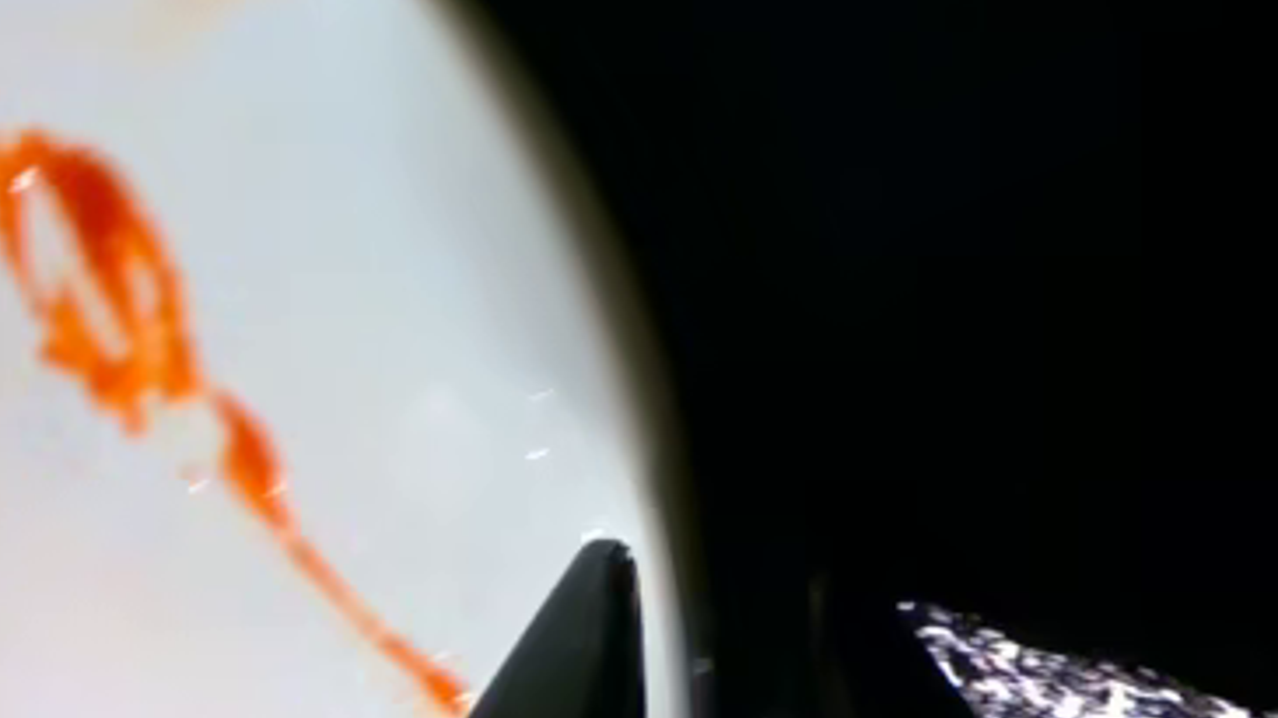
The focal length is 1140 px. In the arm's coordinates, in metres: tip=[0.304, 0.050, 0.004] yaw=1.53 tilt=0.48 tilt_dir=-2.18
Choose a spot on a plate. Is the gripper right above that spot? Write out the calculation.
Plate: pixel (26, 285)
Spot straight below the gripper: (732, 564)
Gap right in the picture ≈ -0.093 m
Gap up in the picture ≈ 0.017 m
Picture right, in the arm's axes = (cos(yaw), sin(yaw)) = (cos(1.53), sin(1.53)) = (0.041, 0.999)
Picture up, in the arm's axes = (-sin(yaw), cos(yaw)) = (-0.999, 0.041)
Move = gap right · picture right + gap up · picture up = -0.093 · (0.041, 0.999) + 0.017 · (-0.999, 0.041) = (-0.021, -0.092) m
Goal = tip + move = (0.304, 0.050) + (-0.021, -0.092) = (0.283, -0.042) m
Length of the move = √((-0.021)² + (-0.092)²) = 0.094 m
Lined up (within 0.02 m)? 0.094 ≥ 0.02, so no
